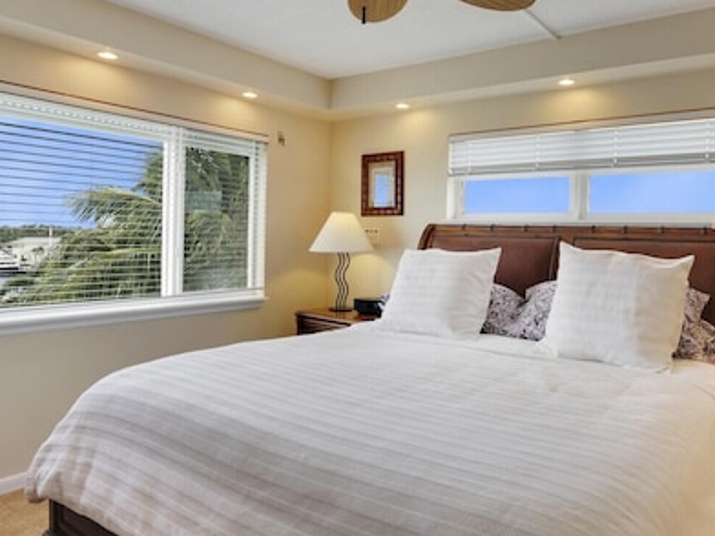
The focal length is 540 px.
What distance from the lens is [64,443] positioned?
2.02 m

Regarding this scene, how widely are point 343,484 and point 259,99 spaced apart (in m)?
3.27

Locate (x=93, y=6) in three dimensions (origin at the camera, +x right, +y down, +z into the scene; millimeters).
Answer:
(-1307, -1335, 2954)

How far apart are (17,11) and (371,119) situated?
227 cm

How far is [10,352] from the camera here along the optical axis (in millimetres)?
3118

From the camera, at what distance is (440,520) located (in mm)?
1061

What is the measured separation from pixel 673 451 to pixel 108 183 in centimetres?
328

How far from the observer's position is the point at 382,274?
425 centimetres

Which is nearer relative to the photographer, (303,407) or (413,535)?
(413,535)

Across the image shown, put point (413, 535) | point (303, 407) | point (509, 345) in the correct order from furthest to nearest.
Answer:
1. point (509, 345)
2. point (303, 407)
3. point (413, 535)

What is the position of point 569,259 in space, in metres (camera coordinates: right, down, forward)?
(1.02, -0.04, 2.47)

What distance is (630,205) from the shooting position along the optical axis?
2.99m

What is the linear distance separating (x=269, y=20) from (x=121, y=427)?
2251mm

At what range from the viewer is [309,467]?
133 cm

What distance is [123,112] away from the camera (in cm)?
342

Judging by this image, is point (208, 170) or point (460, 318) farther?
point (208, 170)

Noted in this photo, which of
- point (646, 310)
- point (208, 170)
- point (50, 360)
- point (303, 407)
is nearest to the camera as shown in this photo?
point (303, 407)

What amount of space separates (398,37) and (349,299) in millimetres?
2169

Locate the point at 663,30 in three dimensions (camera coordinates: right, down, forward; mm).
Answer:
(1589, -1242, 2552)

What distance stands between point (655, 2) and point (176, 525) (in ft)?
9.45

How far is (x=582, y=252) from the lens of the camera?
2.47 m

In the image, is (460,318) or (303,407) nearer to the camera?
(303,407)

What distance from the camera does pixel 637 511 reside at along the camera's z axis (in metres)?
1.04
